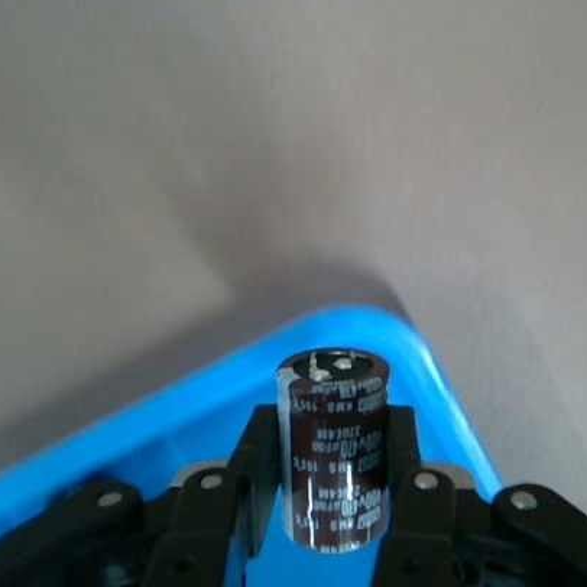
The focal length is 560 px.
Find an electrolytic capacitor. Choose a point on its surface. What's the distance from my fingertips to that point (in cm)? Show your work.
Where the fingertips would meet: pixel (332, 458), depth: about 16.4 cm
Electrolytic capacitor: pixel (333, 448), depth: about 14.0 cm
Ahead = object depth - fingertip depth = 14.0 - 16.4 = -2.4 cm
Right of the fingertips: about 0.2 cm
Down from the fingertips: about -1.2 cm
Distance = sqrt(ahead^2 + right^2 + down^2) = sqrt((-2.4)^2 + 0.2^2 + (-1.2)^2) = 2.7 cm
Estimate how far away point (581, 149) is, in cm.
23.8
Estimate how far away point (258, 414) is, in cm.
15.4
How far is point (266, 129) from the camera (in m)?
0.230
